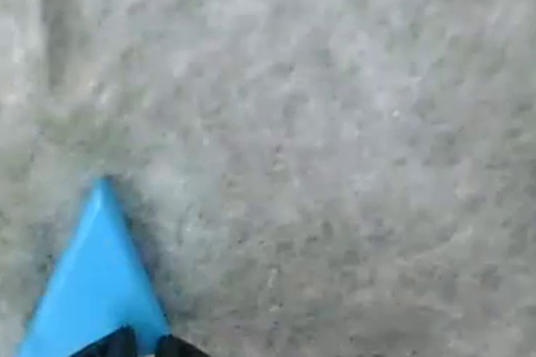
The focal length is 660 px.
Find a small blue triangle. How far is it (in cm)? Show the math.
Position in the image: (100, 291)
Endpoints: (48, 284), (159, 337)
Apparent span = √((159 − 48)² + (337 − 284)²) = 123 px
Actual span ≈ 2.2 cm
Distance = focal length × actual span ÷ apparent span = 660 × 2.2 ÷ 123 = 11.8 cm
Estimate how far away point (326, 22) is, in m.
0.099
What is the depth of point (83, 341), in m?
0.121
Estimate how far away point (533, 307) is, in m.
0.119
